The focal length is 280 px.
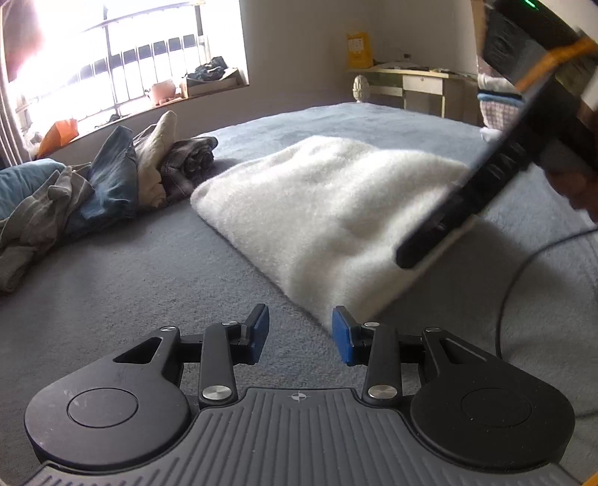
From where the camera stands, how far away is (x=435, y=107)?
1423mm

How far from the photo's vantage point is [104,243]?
0.35 m

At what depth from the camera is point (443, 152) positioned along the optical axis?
0.51 meters

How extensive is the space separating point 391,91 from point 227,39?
3.863 feet

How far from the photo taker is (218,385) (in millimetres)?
64

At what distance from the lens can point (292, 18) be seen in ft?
4.51

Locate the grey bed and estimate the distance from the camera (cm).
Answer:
(150,269), 28.2 cm

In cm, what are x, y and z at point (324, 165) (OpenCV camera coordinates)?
(2.7, -9.1, 30.6)

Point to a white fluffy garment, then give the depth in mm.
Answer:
(336, 209), 236 mm

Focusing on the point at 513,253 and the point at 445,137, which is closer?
the point at 513,253

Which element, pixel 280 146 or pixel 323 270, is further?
pixel 280 146

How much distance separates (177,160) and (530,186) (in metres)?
0.63

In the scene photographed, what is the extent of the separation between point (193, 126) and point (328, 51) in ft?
3.44

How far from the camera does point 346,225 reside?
8.85 inches

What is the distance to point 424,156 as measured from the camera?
25.3 centimetres

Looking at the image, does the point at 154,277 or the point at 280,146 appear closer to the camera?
the point at 154,277

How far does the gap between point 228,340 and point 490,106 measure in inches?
29.01

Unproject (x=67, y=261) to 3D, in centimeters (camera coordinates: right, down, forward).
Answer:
(-35.6, 2.3, 31.9)

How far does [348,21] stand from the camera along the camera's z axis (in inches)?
60.11
